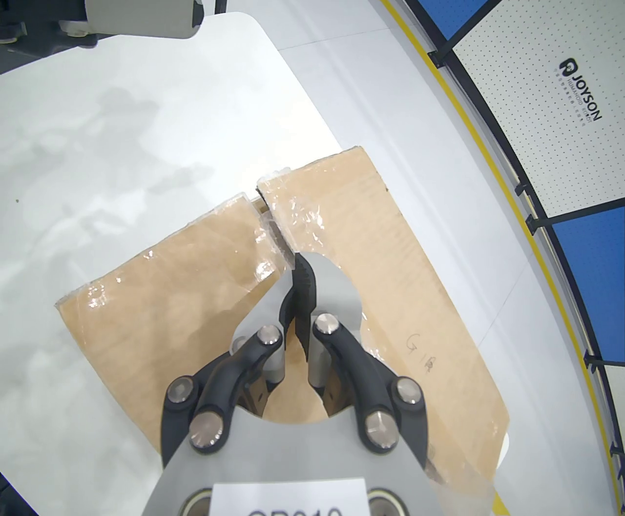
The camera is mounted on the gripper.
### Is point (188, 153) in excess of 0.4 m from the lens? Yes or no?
no

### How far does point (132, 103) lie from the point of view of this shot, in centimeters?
It's 28.9 cm away.

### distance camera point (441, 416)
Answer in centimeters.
It's 17.6 cm away.

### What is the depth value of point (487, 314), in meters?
Somewhere near 1.412 m.

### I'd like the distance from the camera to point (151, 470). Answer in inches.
It's roughly 10.1 in from the lens.

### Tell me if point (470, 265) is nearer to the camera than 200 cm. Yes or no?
yes

